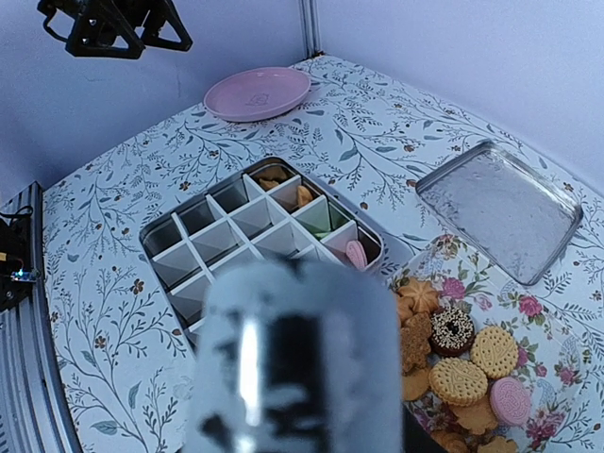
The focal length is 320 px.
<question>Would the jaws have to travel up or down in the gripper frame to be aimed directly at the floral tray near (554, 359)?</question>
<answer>It's down.</answer>
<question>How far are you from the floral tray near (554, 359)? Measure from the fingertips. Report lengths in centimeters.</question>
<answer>Around 27.6 cm to the floral tray near (554, 359).</answer>
